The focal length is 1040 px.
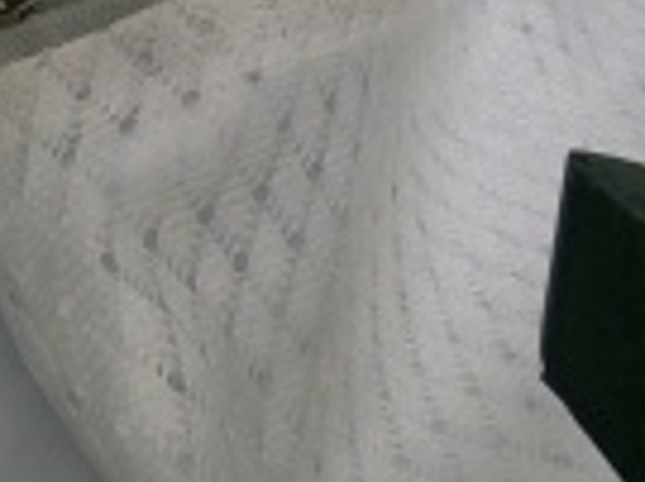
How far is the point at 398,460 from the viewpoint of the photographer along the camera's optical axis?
129 mm

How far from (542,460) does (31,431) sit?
0.062m

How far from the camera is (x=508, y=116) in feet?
0.531

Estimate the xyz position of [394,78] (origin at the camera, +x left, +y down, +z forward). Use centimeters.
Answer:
(-1.0, -2.4, 15.6)

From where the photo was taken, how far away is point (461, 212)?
15.0 centimetres

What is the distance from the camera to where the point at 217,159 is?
0.135 m

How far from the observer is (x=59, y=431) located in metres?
0.117

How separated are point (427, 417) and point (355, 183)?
0.033 meters

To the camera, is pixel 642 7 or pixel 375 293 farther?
pixel 642 7

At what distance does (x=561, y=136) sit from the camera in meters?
0.163

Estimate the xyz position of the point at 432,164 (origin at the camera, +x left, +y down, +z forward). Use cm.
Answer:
(-1.5, -1.1, 15.3)

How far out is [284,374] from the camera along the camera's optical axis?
12.9cm

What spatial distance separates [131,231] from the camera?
0.412ft

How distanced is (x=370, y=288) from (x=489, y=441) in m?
0.023

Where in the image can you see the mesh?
[332,283]

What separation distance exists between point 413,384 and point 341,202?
26 mm
